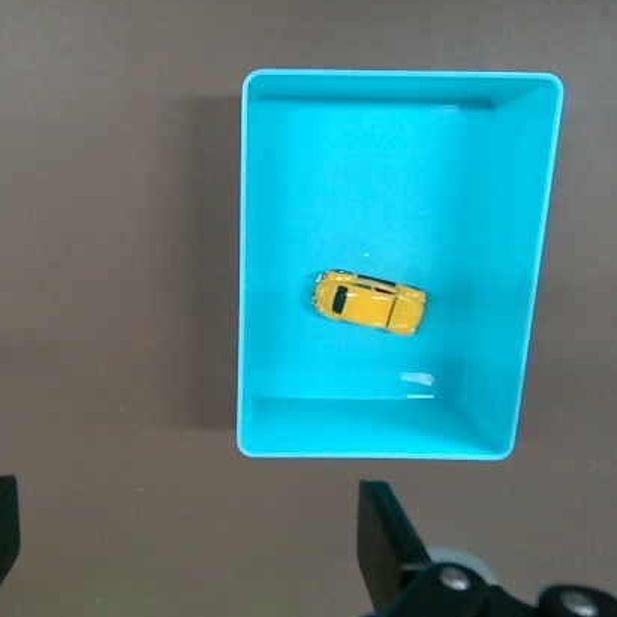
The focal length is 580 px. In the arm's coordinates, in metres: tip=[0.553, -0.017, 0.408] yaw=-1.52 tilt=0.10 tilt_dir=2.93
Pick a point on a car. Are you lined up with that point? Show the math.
Car: at (369, 301)
Where the gripper would land: (226, 256)
Offset right in the image ≈ 0.131 m
Offset up in the image ≈ -0.037 m
Image right, in the arm's axes = (cos(yaw), sin(yaw)) = (cos(-1.52), sin(-1.52)) = (0.051, -0.999)
Image up, in the arm's axes = (-sin(yaw), cos(yaw)) = (0.999, 0.051)
Move = offset right × image right + offset up × image up = 0.131 × (0.051, -0.999) + (-0.037) × (0.999, 0.051) = (-0.030, -0.133) m
Goal = tip + move = (0.553, -0.017) + (-0.030, -0.133) = (0.523, -0.150) m
Distance to move = √((-0.030)² + (-0.133)²) = 0.136 m
Lined up (within 0.02 m)? 0.136 ≥ 0.02, so no
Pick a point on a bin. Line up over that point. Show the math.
Bin: at (390, 439)
Where the gripper would land: (226, 256)
Offset right in the image ≈ 0.144 m
Offset up in the image ≈ -0.149 m
Image right, in the arm's axes = (cos(yaw), sin(yaw)) = (cos(-1.52), sin(-1.52)) = (0.051, -0.999)
Image up, in the arm's axes = (-sin(yaw), cos(yaw)) = (0.999, 0.051)
Move = offset right × image right + offset up × image up = 0.144 × (0.051, -0.999) + (-0.149) × (0.999, 0.051) = (-0.142, -0.151) m
Goal = tip + move = (0.553, -0.017) + (-0.142, -0.151) = (0.411, -0.168) m
Distance to move = √((-0.142)² + (-0.151)²) = 0.207 m
Lined up before moving (within 0.02 m)? 0.207 ≥ 0.02, so no
